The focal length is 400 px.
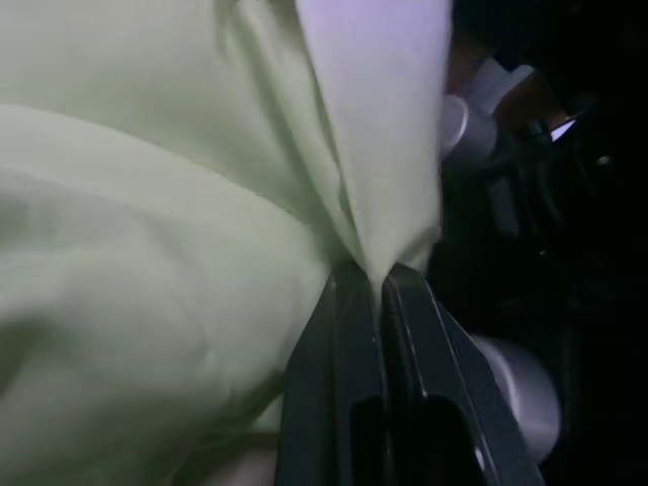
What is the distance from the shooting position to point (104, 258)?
6.6 centimetres

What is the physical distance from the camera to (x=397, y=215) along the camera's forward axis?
9.1cm

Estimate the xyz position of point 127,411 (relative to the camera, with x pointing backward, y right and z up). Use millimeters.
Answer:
(-61, -30, -26)

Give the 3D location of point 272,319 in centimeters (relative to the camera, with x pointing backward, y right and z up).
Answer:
(-7.8, -1.0, -1.5)

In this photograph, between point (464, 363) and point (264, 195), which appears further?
point (264, 195)

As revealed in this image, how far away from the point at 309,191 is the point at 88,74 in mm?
56

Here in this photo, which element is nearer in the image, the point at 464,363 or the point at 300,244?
the point at 464,363

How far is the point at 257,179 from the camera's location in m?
0.093

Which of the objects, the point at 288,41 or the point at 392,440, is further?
the point at 288,41

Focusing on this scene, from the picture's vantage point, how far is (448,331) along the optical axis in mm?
69

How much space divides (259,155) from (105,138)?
0.108ft

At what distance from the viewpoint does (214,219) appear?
8.3 centimetres

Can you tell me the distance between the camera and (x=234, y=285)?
7.6 centimetres

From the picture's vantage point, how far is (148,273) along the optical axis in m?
0.068

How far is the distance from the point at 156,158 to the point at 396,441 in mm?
74

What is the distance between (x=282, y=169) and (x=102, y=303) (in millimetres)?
48

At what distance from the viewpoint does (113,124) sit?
89 mm

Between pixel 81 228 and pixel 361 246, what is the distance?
5.3 cm

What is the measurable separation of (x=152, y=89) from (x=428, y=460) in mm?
93

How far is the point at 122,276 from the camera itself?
65mm

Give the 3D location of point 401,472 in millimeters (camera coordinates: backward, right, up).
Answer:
(-65, 13, -37)
